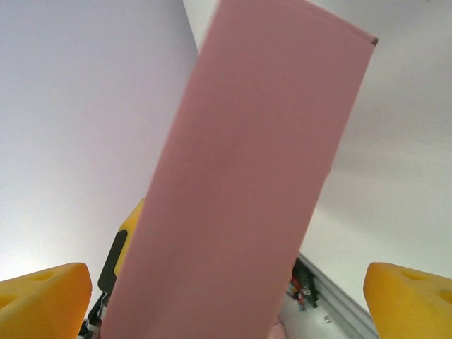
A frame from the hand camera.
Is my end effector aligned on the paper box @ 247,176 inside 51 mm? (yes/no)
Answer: Yes
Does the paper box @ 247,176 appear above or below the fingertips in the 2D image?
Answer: Above
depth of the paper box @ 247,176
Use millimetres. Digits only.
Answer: 77
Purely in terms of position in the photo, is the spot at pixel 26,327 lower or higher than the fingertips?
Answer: Lower
